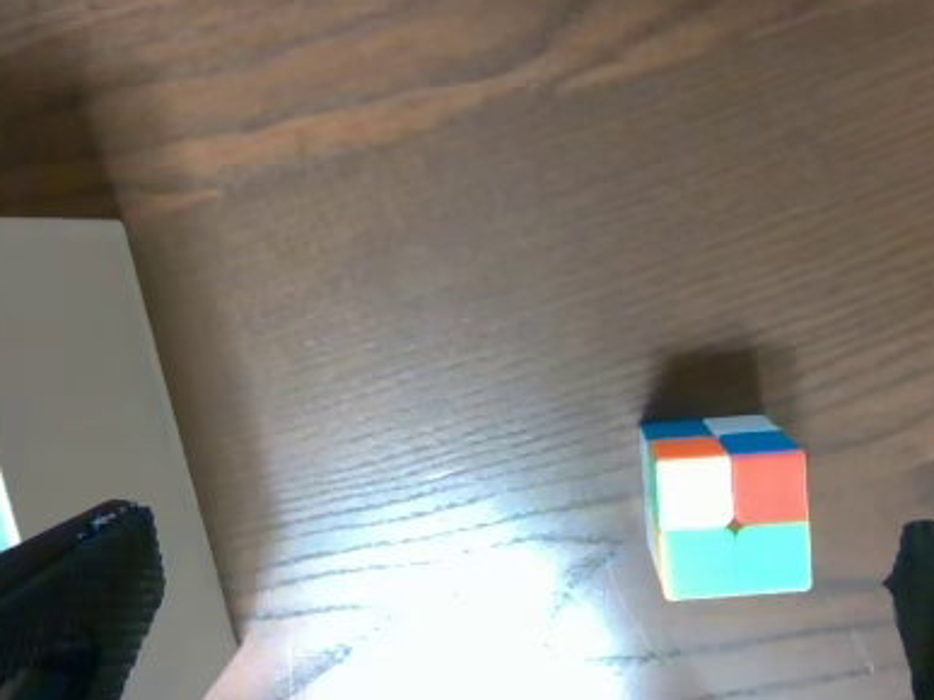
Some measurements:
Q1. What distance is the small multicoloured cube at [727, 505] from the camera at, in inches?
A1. 10.3 inches

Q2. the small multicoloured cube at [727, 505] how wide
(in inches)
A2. 2.1 inches

